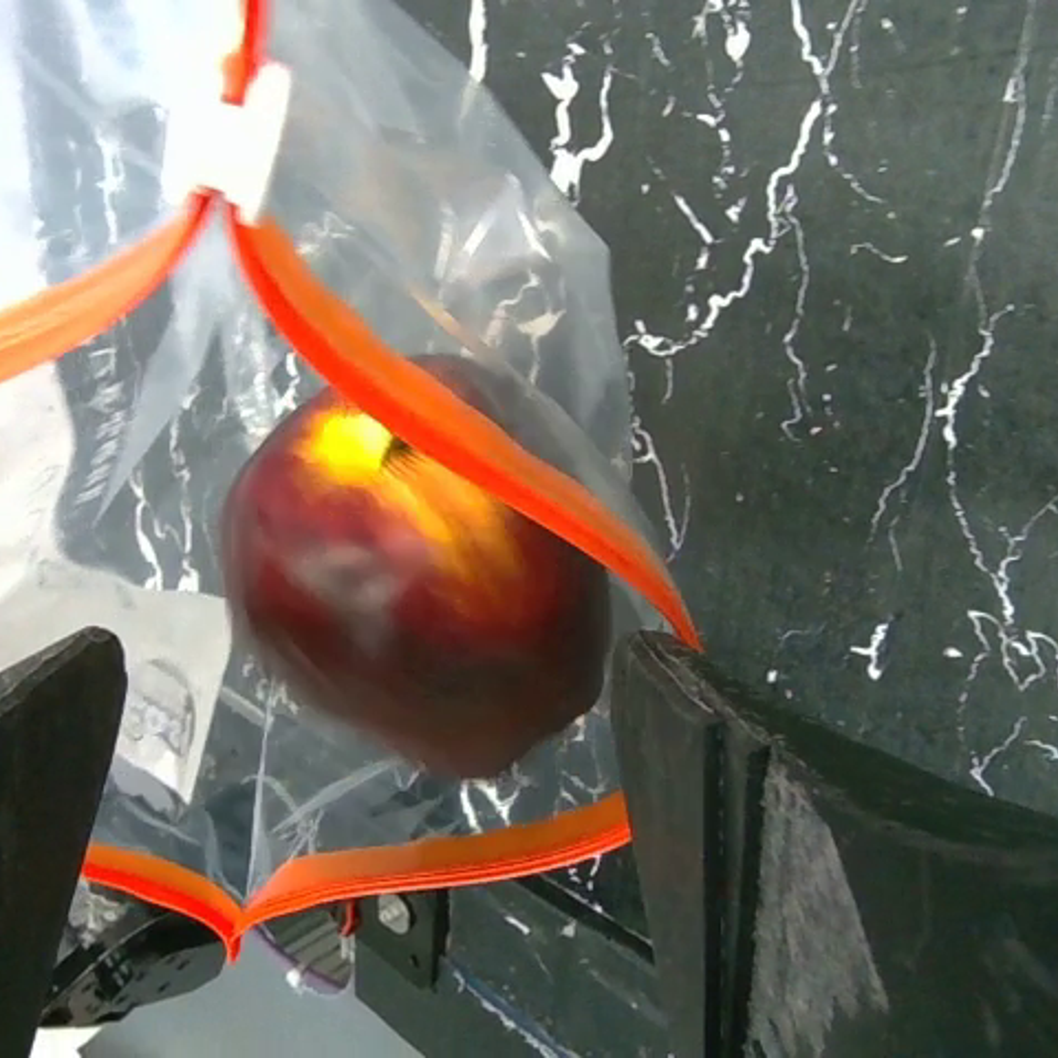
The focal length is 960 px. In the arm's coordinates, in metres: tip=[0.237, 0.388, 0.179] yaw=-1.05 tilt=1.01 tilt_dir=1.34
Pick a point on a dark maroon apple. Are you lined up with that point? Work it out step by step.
Dark maroon apple: at (419, 607)
Where the gripper would land if it went straight down: (365, 648)
Offset right in the picture ≈ 0.005 m
Offset up in the picture ≈ 0.006 m
Picture right, in the arm's axes = (cos(yaw), sin(yaw)) = (cos(-1.05), sin(-1.05)) = (0.498, -0.867)
Picture up, in the arm's axes = (-sin(yaw), cos(yaw)) = (0.867, 0.498)
Move = offset right * picture right + offset up * picture up = 0.005 * (0.498, -0.867) + 0.006 * (0.867, 0.498) = (0.008, -0.001) m
Goal = tip + move = (0.237, 0.388) + (0.008, -0.001) = (0.245, 0.387) m
Length of the move = sqrt(0.008^2 + (-0.001)^2) = 0.008 m
Lined up (within 0.02 m)? 0.008 < 0.02, so yes
